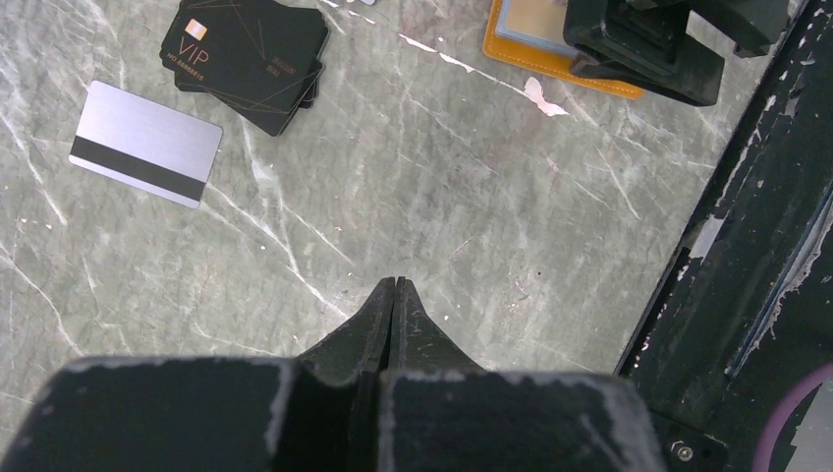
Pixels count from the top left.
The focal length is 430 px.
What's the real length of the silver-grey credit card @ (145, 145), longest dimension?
8.6 centimetres
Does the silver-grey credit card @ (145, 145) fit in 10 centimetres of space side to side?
Yes
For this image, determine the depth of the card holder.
25.4 centimetres
